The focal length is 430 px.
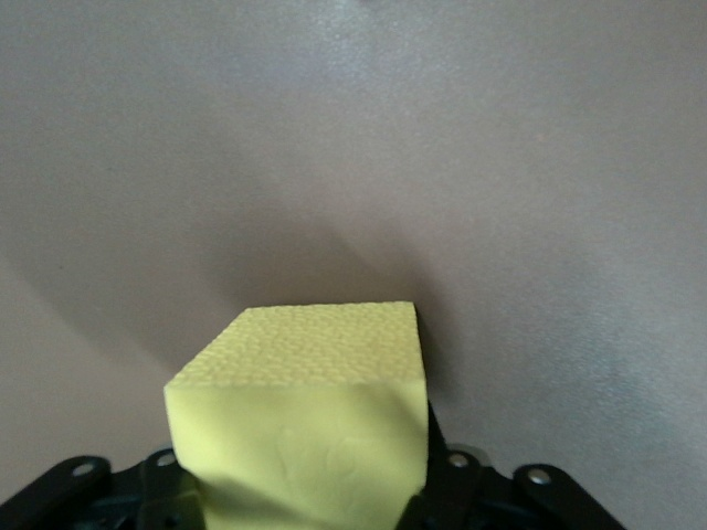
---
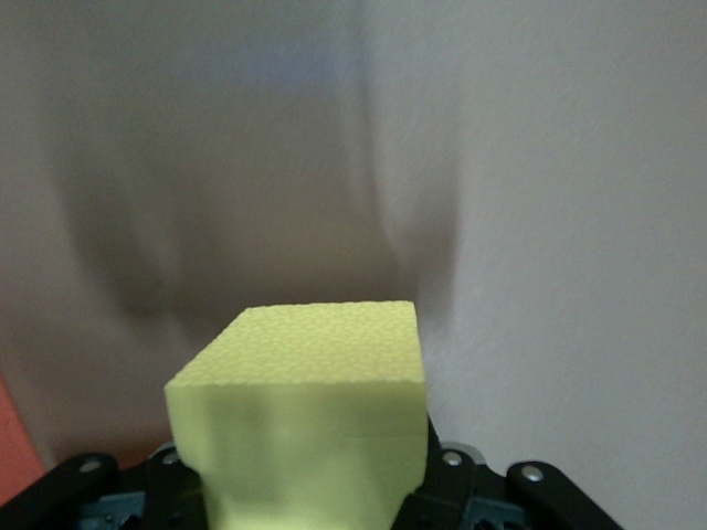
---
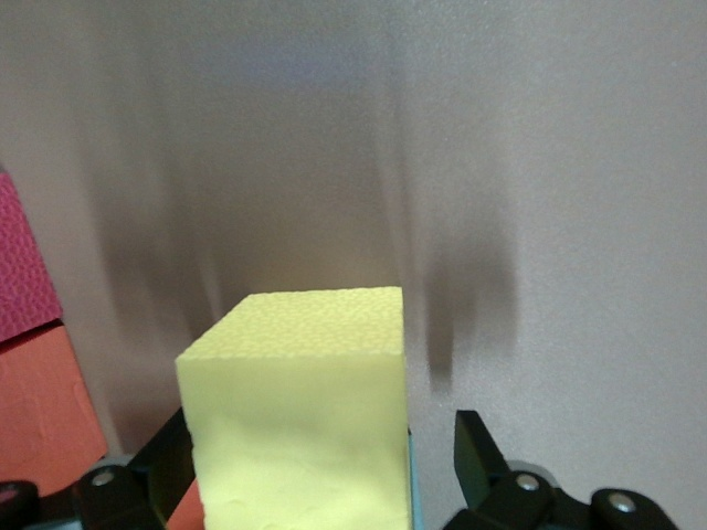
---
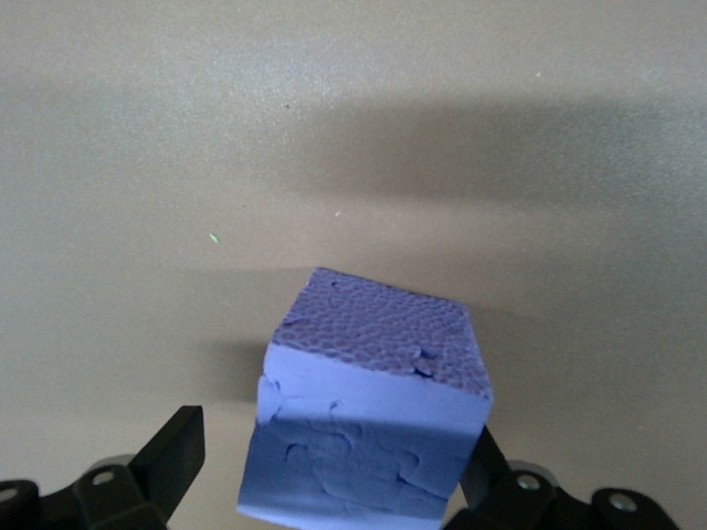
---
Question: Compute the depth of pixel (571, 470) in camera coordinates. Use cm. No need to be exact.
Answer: 18

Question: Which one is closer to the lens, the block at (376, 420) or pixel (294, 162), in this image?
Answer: block at (376, 420)

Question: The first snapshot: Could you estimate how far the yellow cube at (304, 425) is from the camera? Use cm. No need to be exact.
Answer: 10

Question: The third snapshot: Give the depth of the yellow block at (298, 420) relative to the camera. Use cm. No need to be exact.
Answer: 11

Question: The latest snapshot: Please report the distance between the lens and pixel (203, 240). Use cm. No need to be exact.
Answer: 17

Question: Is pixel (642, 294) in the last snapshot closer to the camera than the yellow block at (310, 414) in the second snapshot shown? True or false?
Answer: false

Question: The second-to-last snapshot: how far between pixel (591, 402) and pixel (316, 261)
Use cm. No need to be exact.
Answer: 12

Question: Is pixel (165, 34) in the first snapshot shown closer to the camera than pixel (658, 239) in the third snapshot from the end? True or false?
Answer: true

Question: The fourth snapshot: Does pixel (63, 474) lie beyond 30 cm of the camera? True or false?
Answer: false

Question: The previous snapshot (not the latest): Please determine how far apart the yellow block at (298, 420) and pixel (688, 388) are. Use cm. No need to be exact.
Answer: 15

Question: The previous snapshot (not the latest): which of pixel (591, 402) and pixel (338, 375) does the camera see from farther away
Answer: pixel (591, 402)

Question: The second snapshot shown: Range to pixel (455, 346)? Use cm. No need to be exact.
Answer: 17

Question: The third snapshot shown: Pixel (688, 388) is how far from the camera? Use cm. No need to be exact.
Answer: 16

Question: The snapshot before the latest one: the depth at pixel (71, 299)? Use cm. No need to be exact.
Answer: 17

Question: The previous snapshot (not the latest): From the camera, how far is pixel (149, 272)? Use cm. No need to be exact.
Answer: 17

